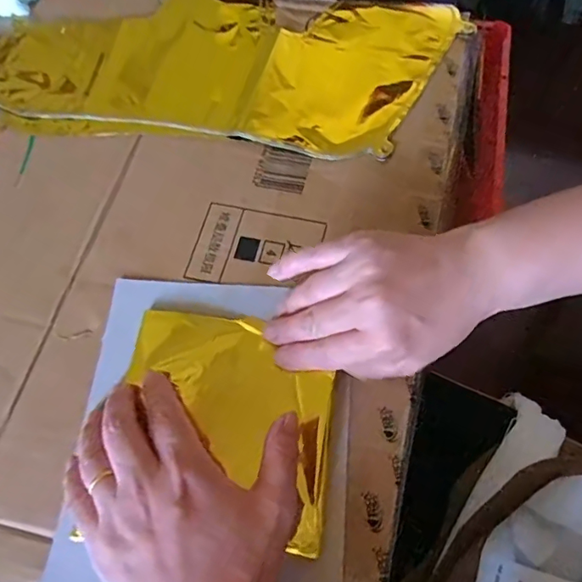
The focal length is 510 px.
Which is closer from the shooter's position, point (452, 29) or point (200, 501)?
point (200, 501)

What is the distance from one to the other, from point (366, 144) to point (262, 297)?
0.15m

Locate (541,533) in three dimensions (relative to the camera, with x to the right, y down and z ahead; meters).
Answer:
(0.164, 0.158, 0.316)

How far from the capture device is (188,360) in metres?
0.33

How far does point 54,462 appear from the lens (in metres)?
0.32

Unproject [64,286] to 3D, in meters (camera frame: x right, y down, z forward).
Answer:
(-0.157, -0.003, 0.366)

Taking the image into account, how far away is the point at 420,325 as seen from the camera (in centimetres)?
26.4

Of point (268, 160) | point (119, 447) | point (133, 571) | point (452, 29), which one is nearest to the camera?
point (133, 571)

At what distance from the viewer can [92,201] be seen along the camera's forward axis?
0.39 m

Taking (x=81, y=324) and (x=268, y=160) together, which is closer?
(x=81, y=324)

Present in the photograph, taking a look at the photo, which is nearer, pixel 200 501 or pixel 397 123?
pixel 200 501

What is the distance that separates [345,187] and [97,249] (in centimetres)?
18.8

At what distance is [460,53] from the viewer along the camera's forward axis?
43.2cm

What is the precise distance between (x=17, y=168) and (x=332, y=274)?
28.7cm

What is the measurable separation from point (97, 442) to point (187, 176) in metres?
0.21

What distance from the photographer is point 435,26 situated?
0.45 m

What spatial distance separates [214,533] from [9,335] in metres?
0.21

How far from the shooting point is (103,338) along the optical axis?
0.35 m

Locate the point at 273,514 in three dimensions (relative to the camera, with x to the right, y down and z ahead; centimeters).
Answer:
(-0.8, 11.1, 25.1)

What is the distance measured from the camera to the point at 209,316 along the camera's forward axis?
0.34 metres

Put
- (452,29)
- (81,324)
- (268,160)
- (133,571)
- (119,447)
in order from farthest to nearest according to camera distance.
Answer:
(452,29), (268,160), (81,324), (119,447), (133,571)

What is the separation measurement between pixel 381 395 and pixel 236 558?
129 mm

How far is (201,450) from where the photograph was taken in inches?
10.75
